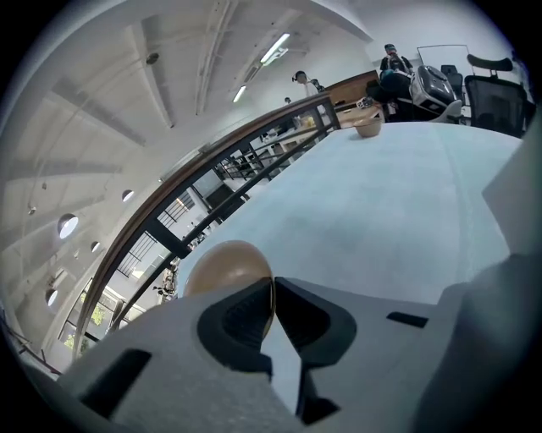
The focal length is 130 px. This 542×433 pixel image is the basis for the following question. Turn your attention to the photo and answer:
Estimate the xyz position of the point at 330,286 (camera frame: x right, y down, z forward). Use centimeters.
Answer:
(7.3, 8.7, 13.9)

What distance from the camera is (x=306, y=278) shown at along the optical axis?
0.530 ft

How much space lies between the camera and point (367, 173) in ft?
0.805

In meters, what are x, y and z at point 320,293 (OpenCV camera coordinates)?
(0.031, 0.050, 0.071)

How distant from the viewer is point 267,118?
515 millimetres

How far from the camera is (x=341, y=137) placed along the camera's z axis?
0.503 m

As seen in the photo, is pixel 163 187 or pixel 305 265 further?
pixel 163 187

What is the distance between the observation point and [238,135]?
47.7 cm

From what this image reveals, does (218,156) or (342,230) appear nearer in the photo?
(342,230)

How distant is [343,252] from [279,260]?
100 millimetres

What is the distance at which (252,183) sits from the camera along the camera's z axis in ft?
1.992

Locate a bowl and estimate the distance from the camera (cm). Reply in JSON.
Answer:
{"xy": [368, 126], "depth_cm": 34.6}

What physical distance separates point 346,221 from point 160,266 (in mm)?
740

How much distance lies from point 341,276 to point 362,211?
11.9 cm

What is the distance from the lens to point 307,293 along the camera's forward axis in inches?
2.81

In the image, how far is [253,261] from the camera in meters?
0.131

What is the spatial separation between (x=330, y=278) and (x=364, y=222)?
0.102 meters

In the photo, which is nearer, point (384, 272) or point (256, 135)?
point (384, 272)
